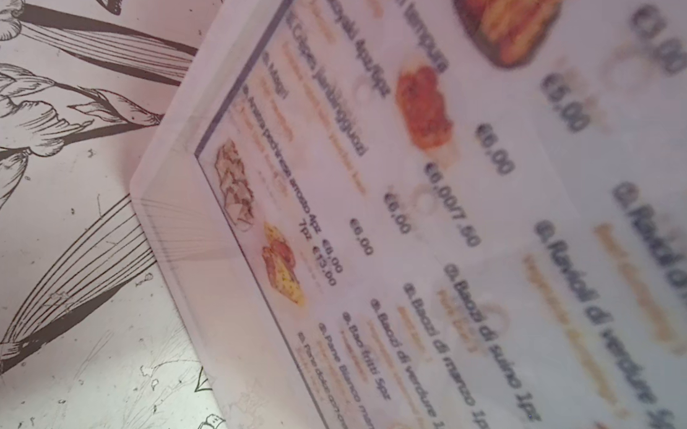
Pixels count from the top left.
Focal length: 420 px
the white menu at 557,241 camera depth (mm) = 80
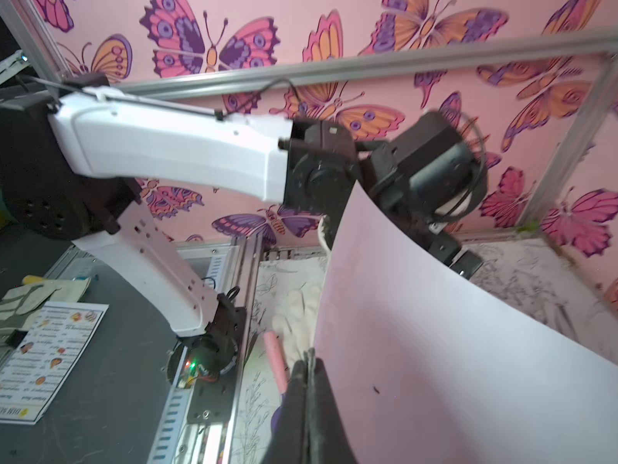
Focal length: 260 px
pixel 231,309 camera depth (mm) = 473
